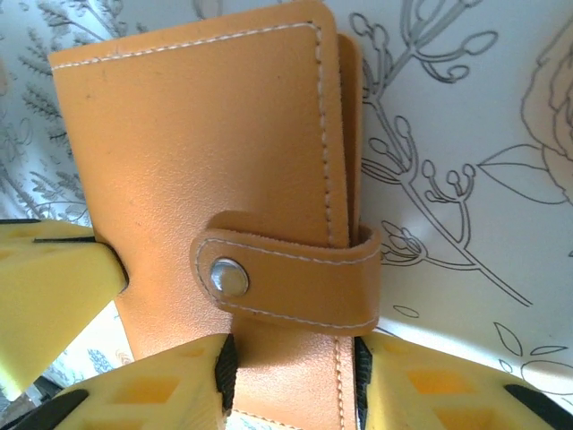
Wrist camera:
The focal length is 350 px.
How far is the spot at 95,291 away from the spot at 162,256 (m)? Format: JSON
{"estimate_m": 0.023}
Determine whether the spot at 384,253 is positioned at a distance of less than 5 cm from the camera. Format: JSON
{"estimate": false}
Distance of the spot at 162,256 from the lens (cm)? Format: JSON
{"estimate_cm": 9.5}
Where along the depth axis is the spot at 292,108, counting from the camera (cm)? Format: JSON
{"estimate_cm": 6.4}
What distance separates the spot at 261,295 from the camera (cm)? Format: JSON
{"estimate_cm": 7.9}
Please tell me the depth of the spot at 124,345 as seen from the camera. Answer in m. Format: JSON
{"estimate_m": 0.234}
